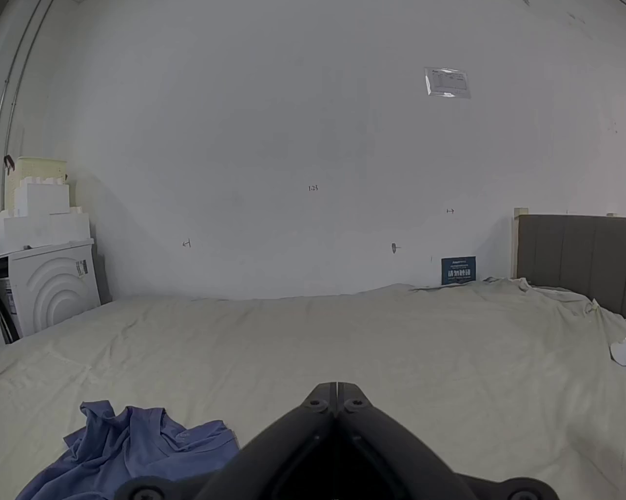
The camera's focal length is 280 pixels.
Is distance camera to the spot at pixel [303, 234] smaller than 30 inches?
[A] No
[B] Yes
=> [A]
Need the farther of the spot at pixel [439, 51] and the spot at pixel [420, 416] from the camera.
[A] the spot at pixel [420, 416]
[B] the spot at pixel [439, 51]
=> [B]
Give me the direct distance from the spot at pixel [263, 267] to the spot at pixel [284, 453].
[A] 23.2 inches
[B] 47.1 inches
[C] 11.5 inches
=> [B]
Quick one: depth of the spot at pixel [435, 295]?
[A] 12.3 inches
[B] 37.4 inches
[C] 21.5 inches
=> [B]
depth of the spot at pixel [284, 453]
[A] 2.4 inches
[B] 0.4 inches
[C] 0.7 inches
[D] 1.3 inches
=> [A]
